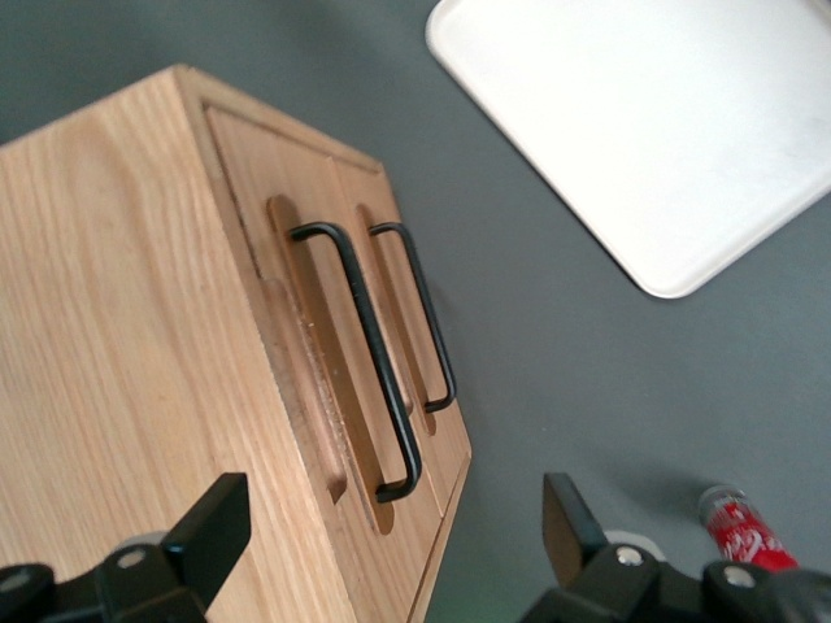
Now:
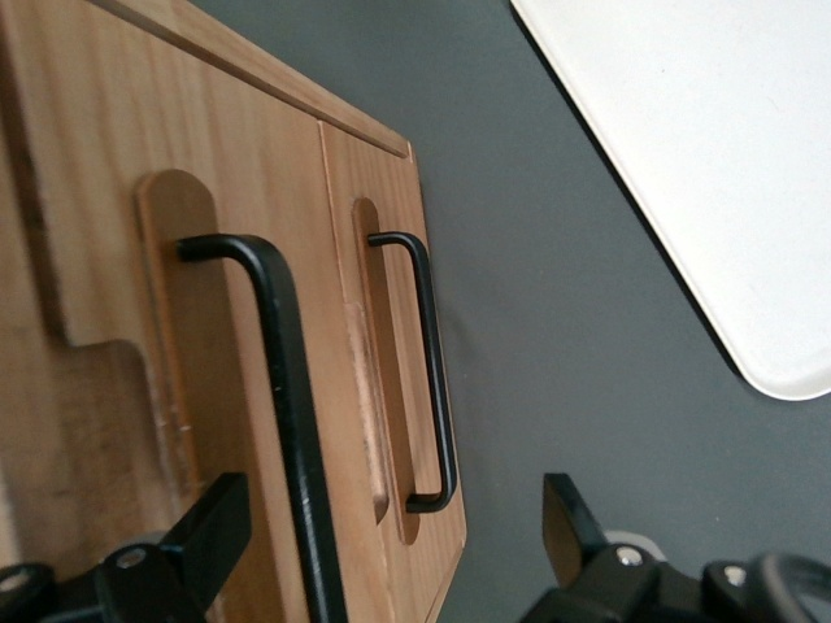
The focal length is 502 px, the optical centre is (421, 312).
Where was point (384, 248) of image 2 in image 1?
[380, 236]
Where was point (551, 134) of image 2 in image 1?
[480, 141]
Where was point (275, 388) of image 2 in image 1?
[357, 295]
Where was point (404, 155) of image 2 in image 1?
[379, 171]
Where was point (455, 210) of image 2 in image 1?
[421, 207]
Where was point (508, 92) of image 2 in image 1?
[445, 116]
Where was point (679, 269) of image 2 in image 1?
[586, 221]
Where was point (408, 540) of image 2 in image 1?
[430, 432]
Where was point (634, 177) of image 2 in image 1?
[543, 162]
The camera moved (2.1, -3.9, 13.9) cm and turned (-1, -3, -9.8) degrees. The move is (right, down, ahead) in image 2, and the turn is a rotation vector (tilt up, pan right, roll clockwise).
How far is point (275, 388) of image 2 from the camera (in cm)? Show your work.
Match in image 1: (357, 295)
Lens distortion: small
Corrected for the turn = (357, 295) rotated by (1, 3, 9.8) degrees = (388, 278)
Parallax in x = 388 - 275 = 113 px
Pixels from centre = 388 - 421 = -33 px
Depth = (focal length * move right - pixels from centre * move ahead) / parallax = (502 * 2.1 - (-33) * 13.9) / 113 = (1054.2 - (-458.7)) / 113 = 1512.9 / 113 = 13.4 cm
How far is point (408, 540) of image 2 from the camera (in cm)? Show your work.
Match in image 1: (430, 432)
Lens distortion: small
Corrected for the turn = (430, 432) rotated by (1, 3, 9.8) degrees = (436, 425)
Parallax in y = 425 - 540 = -115 px
Pixels from centre = 425 - 312 = 113 px
Depth = (focal length * move down - pixels from centre * move ahead) / parallax = (502 * (-3.9) - 113 * 13.9) / (-115) = (-1957.8 - 1570.7) / (-115) = -3528.5 / (-115) = 30.7 cm
